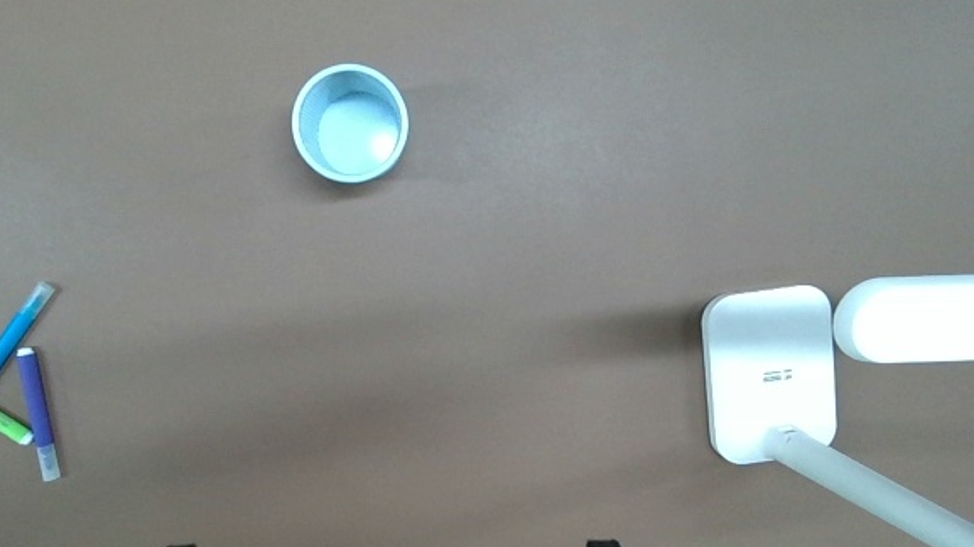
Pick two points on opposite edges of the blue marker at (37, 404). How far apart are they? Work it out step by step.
True span ≈ 13.2 cm
Edges: (25, 349), (53, 479)
Apparent span = √((53 − 25)² + (479 − 349)²) = 133 px
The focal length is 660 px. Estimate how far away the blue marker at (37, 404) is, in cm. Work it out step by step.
Distance from the camera = focal length × true span ÷ apparent span = 660 × 13.2 ÷ 133 = 65.5 cm
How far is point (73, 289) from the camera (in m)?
0.621
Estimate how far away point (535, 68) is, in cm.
59.8
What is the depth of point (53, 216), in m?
0.612
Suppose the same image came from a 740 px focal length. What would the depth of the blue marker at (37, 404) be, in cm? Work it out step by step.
Distance from the camera = focal length × true span ÷ apparent span = 740 × 13.2 ÷ 133 = 73.4 cm
